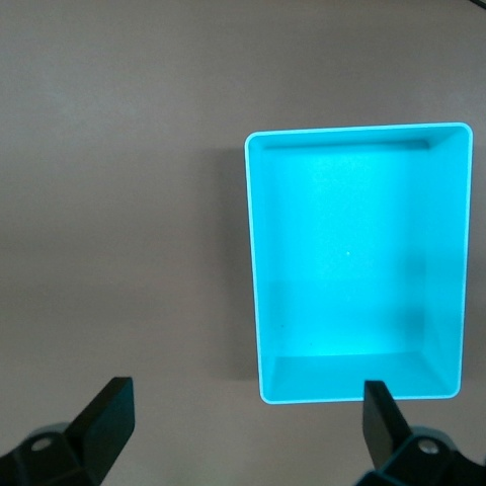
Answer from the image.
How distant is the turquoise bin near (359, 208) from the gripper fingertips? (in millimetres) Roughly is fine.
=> About 401 mm.
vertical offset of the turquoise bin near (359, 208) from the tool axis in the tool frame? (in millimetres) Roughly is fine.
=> 66 mm up.
